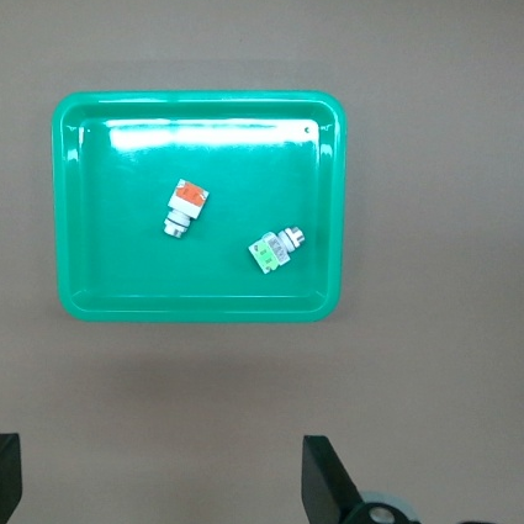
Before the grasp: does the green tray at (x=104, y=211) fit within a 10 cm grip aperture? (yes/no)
No

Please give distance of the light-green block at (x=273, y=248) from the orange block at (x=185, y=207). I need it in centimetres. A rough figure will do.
11 cm

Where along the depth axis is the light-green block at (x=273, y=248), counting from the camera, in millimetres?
550 mm

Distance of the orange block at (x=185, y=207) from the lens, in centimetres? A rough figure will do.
54 cm

